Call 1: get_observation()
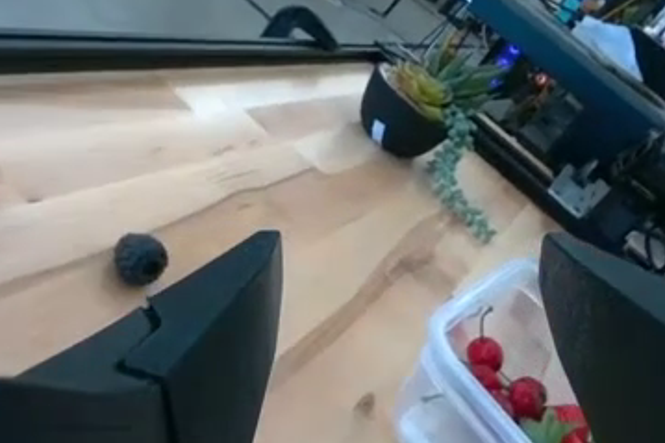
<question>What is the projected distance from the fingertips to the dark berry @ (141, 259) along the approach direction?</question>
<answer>0.148m</answer>
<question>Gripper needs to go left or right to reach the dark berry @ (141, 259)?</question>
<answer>left</answer>
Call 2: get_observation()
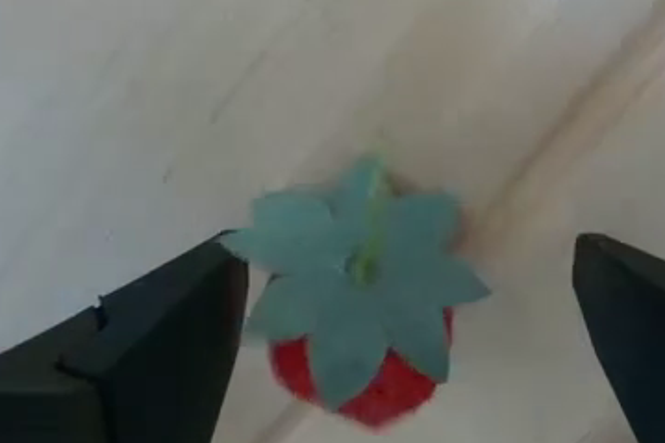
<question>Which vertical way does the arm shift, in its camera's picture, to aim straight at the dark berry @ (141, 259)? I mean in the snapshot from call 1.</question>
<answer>down</answer>
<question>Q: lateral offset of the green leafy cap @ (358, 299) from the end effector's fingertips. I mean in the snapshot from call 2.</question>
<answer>0.010m to the left</answer>
